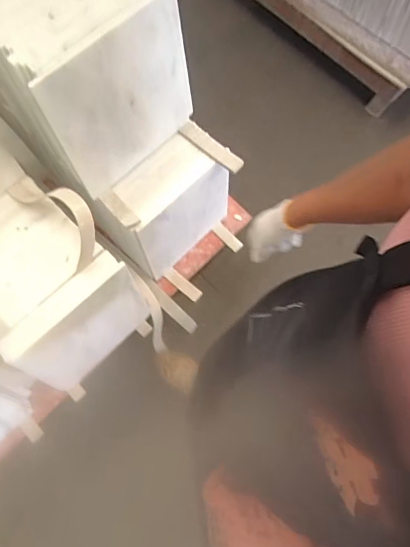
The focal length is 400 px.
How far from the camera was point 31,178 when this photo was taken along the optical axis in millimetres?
845

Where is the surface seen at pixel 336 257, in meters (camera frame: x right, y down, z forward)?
(0.380, -0.057, 1.254)

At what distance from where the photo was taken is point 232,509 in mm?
689

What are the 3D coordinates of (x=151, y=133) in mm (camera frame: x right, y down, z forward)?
(-133, -325, 890)

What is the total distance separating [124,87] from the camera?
72.9 centimetres

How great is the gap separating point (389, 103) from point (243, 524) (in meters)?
1.608

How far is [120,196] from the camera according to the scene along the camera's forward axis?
2.911 feet

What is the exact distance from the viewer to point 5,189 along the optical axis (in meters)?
0.825

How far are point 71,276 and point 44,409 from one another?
390 mm

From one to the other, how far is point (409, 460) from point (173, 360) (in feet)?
3.453

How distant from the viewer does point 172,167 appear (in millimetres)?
931

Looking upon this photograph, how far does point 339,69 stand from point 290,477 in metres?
1.730

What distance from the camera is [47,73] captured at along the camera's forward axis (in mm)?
582

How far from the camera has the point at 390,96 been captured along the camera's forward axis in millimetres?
1641

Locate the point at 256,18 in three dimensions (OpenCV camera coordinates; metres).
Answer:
(0.204, -1.148, 1.766)

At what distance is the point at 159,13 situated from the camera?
0.671 meters
